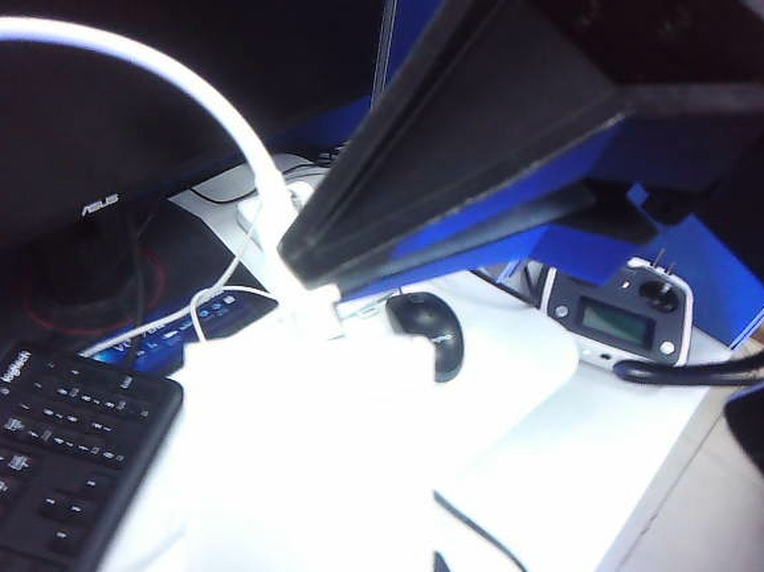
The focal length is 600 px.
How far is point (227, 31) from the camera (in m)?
0.449
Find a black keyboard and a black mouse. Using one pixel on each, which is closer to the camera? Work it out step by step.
Black keyboard: at (54, 442), depth ≈ 42.9 cm
Black mouse: at (419, 314), depth ≈ 57.3 cm
Compare the depths: 42.9 < 57.3
Closer to the camera: black keyboard
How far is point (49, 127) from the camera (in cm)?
38.6
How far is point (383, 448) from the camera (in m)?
0.096
